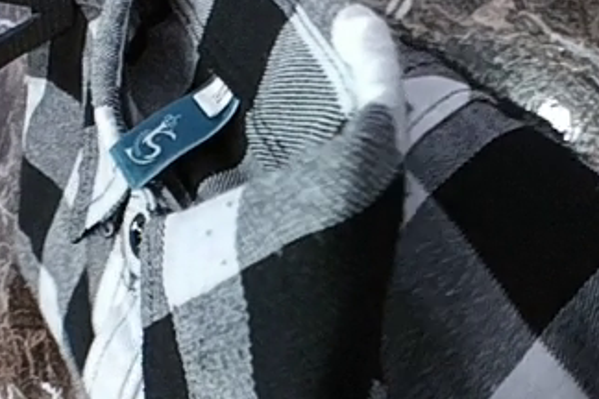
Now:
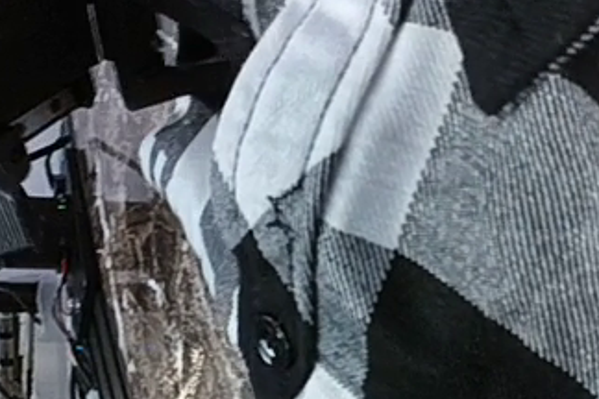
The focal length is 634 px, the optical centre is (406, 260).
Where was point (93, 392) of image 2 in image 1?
out of view
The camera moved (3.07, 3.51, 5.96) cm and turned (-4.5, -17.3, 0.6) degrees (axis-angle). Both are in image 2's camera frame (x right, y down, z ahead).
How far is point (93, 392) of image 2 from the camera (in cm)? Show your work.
In image 1: out of view, so can't triangulate
Depth ≈ 42.6 cm
